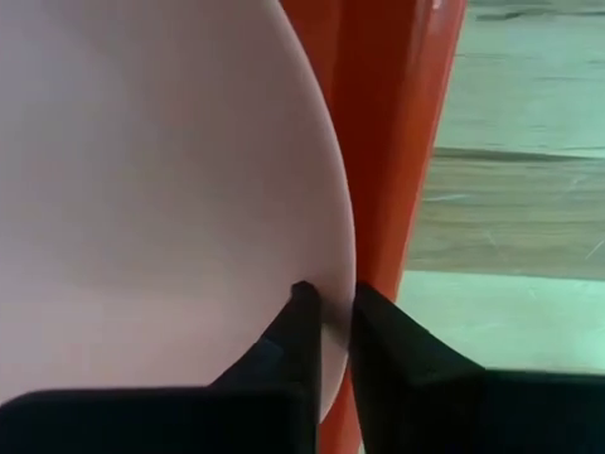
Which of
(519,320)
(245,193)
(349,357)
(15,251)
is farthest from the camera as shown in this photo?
(519,320)

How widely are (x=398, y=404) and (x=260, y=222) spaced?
0.067 meters

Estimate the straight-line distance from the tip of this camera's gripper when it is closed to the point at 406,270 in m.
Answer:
0.044

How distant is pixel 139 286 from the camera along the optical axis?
5.53 inches

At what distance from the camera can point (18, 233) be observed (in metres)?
0.132

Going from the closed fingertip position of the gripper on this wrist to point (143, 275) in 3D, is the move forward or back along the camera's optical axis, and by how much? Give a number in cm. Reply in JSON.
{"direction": "forward", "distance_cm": 2.8}

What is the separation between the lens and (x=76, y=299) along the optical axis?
0.144 meters

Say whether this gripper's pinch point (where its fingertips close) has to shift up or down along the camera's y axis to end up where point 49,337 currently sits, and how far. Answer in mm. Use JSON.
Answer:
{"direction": "down", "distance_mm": 23}

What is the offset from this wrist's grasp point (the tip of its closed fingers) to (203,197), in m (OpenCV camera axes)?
(-0.036, -0.027, 0.009)

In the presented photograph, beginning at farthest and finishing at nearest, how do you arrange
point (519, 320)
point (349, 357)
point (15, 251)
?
point (519, 320)
point (15, 251)
point (349, 357)

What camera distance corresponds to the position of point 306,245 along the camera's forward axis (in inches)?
4.36

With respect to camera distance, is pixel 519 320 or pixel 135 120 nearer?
pixel 135 120

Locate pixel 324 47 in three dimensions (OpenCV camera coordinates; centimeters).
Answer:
(0.5, -4.4, 10.1)

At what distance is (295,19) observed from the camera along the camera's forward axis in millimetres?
98

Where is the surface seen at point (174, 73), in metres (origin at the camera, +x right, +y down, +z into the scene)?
(-0.031, -0.037, 0.097)

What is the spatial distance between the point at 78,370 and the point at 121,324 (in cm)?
2.8

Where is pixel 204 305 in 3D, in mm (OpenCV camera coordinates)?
(-34, 27, 140)

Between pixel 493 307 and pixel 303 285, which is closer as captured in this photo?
pixel 303 285

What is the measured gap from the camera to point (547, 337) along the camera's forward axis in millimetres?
161

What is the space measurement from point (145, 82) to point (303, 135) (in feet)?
0.138

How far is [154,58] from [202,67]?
12 millimetres

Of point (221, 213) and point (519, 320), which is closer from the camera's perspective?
point (221, 213)

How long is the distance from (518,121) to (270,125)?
0.070 meters

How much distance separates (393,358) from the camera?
64 millimetres

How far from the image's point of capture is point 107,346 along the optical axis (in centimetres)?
15.0

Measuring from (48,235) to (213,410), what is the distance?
12.5cm

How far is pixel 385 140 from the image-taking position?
0.104m
